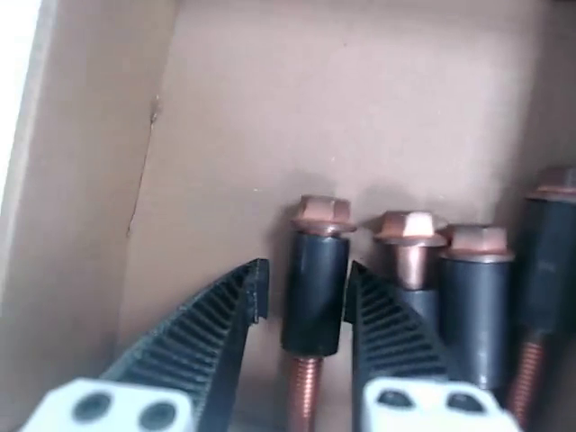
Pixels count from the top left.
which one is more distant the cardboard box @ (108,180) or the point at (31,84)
the cardboard box @ (108,180)

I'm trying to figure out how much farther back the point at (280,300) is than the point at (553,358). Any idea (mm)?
28 mm

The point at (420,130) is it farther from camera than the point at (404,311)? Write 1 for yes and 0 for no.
1

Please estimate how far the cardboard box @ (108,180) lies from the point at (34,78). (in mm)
39 mm

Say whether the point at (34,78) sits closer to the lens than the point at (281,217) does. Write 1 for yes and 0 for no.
1

